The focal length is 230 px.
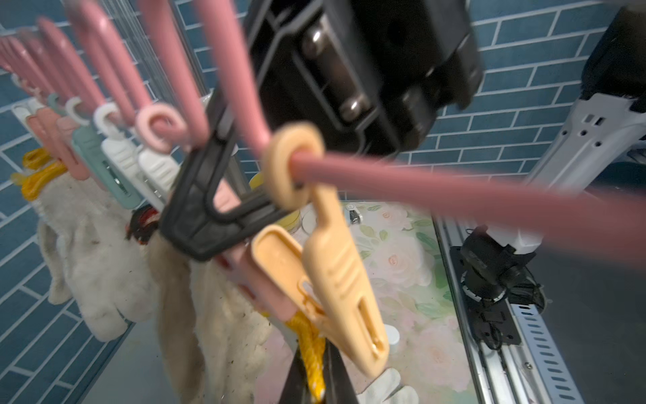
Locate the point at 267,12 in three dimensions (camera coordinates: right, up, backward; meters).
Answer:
(-0.014, 0.054, -0.064)

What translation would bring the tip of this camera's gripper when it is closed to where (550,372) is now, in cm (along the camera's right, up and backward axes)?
(37.3, -17.9, -26.2)

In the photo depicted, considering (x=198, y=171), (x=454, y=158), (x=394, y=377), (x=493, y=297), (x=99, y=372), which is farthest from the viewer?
(x=454, y=158)

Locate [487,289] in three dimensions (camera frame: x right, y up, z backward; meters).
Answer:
(0.320, -0.127, -0.419)

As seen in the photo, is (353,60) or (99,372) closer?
(353,60)

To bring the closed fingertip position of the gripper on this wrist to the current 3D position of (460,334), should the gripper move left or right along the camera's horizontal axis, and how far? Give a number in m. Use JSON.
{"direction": "right", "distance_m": 0.265}

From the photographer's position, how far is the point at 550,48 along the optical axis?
1.482ft

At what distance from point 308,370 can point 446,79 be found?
9.7 centimetres

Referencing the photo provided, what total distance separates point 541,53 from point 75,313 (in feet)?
3.440

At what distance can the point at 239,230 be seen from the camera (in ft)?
0.229

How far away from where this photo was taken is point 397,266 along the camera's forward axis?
0.526m

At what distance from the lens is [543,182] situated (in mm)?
317

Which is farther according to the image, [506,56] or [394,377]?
[506,56]

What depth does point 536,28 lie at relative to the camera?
1.427 feet

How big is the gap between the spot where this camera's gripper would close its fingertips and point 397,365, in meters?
0.381

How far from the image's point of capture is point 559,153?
0.974 ft

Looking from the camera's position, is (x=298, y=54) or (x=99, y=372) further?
(x=99, y=372)

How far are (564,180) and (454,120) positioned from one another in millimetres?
314

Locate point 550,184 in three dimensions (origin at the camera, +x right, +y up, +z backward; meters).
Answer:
(0.322, 0.041, -0.309)

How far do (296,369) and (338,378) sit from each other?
0.047 feet

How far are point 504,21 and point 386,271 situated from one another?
1.695 ft

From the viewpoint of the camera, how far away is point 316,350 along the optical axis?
0.080 metres

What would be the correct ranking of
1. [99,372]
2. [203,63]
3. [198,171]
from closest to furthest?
1. [198,171]
2. [99,372]
3. [203,63]

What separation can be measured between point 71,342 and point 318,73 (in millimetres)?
656

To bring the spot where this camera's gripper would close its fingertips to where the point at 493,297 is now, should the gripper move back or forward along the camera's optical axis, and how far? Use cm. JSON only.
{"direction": "forward", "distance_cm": 33.0}

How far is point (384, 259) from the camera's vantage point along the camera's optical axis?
54.5 cm

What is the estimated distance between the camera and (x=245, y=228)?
70 mm
